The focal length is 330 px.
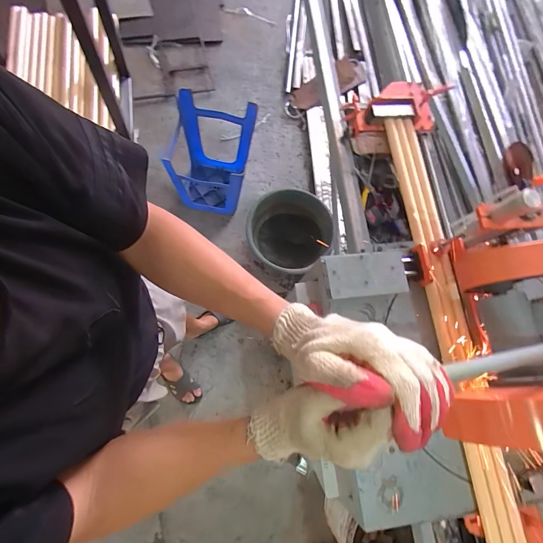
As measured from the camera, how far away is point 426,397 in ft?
0.852

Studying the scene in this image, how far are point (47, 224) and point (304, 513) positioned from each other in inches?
62.17

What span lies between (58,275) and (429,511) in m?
0.879

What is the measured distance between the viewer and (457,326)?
796 millimetres

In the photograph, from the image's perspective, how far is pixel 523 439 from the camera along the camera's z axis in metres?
0.477

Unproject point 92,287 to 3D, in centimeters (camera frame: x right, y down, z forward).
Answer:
(-16.5, 1.5, 30.3)

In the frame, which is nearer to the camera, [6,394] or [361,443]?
[6,394]

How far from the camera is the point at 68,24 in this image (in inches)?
52.43

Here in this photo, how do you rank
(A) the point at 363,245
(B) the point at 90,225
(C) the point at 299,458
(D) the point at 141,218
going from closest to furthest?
1. (B) the point at 90,225
2. (D) the point at 141,218
3. (A) the point at 363,245
4. (C) the point at 299,458

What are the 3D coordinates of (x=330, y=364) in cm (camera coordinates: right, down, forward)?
(4.6, 7.3, 26.3)

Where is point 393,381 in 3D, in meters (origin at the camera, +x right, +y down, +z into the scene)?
(0.091, 0.082, 0.248)

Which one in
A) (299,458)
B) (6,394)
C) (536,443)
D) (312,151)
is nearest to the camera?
(6,394)

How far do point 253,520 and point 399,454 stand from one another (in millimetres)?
912

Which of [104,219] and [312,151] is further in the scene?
[312,151]

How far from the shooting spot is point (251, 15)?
2.064 m

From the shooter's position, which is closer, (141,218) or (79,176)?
(79,176)

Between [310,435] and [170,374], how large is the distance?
120.9 cm

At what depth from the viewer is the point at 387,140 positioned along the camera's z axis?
1.045 metres

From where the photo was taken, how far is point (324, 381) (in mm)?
260

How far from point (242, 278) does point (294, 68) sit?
207.1 centimetres

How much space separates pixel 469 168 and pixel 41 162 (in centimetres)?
225.1

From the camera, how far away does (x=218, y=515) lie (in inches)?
51.38

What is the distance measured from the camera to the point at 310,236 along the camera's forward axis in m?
1.725
